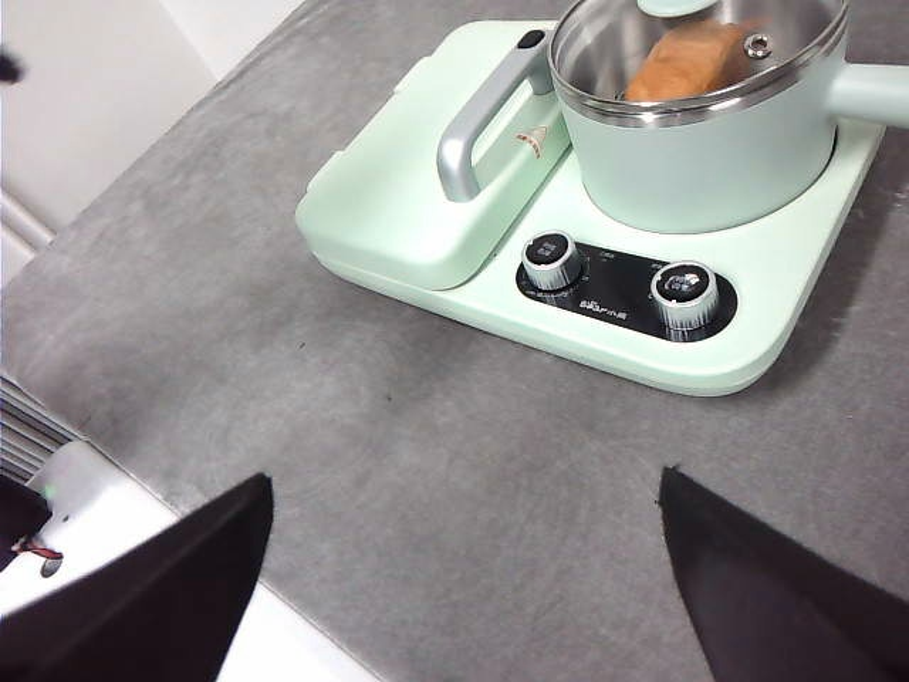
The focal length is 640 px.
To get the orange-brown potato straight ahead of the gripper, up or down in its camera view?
Up
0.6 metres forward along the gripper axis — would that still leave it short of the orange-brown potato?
No
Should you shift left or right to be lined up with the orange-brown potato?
Right
